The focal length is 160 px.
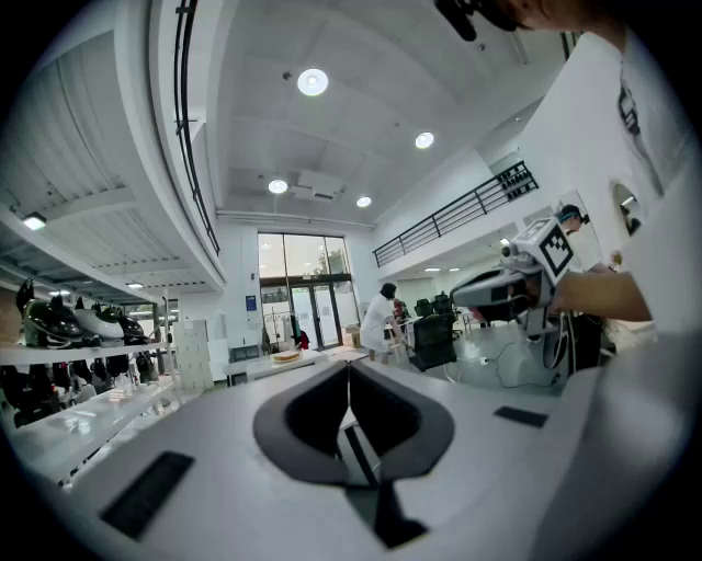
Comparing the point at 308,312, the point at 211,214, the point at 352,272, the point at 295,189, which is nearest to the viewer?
the point at 211,214

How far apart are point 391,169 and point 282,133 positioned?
3517 mm

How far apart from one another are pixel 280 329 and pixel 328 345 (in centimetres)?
172.3

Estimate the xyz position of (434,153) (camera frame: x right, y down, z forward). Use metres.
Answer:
(2.750, -4.050, 4.160)

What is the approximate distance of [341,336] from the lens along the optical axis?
561.9cm

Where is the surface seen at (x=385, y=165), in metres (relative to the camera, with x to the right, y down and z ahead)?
(1.207, -3.760, 4.717)

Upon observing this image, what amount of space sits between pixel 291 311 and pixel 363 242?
4111mm

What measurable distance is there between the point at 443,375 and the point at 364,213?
656.4 cm

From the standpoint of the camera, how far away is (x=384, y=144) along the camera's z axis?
154.74 inches

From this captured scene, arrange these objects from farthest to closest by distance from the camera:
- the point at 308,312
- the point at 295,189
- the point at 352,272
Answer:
the point at 352,272, the point at 308,312, the point at 295,189

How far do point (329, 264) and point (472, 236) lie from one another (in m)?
4.790

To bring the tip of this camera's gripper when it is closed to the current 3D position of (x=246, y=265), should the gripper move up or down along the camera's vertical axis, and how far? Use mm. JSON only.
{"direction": "up", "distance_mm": 494}

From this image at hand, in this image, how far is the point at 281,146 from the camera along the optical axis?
11.445 feet

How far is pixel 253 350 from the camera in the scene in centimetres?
389.8

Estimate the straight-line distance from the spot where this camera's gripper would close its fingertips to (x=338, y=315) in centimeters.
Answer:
585.5

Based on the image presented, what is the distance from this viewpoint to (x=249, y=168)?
149.60 inches

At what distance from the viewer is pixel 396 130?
351.6 cm

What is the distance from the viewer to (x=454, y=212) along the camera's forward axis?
421.9 cm

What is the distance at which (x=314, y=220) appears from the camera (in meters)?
5.740

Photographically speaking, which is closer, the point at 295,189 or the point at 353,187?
the point at 295,189

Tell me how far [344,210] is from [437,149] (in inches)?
158.69

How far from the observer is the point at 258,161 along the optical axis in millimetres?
3707

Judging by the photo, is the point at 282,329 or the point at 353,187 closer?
the point at 282,329

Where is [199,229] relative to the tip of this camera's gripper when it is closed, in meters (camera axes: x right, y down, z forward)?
(-2.094, -0.765, 1.675)

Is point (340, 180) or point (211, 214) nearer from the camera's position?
point (211, 214)

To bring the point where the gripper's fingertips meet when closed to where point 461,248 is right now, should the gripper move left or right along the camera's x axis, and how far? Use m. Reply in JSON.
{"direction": "right", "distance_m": 3.382}

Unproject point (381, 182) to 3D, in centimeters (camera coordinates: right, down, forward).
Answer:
(116.9, -354.0, 538.7)
